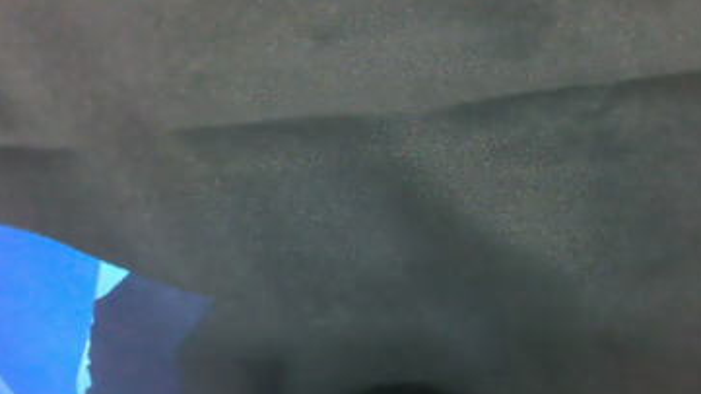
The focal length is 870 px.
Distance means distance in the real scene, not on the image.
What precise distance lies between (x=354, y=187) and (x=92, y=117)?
0.068 m

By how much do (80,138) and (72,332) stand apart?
0.183 ft

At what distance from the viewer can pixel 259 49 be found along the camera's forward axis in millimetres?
218

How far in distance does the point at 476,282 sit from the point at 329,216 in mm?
46

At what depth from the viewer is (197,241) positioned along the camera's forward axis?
236 mm

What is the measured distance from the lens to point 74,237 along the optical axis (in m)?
0.234

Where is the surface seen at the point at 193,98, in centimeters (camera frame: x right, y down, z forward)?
(-3.9, -2.5, 22.2)

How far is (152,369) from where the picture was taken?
249 millimetres

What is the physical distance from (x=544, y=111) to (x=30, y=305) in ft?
0.479

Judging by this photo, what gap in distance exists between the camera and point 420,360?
0.827 feet

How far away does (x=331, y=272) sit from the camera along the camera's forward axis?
0.241m

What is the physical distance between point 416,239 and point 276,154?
45 mm

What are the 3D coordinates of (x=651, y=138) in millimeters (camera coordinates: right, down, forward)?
(81, -16, 230)

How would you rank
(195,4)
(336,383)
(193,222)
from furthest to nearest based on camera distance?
(336,383) > (193,222) > (195,4)

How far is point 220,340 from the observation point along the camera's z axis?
247 mm

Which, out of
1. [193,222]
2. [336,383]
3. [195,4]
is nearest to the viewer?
[195,4]

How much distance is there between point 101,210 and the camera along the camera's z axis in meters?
0.231

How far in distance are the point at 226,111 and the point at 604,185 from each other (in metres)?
0.103

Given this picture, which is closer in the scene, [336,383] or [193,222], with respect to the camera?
[193,222]

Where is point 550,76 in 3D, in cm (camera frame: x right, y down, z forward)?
(5.1, -3.1, 22.3)

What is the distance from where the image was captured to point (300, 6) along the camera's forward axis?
0.214 meters
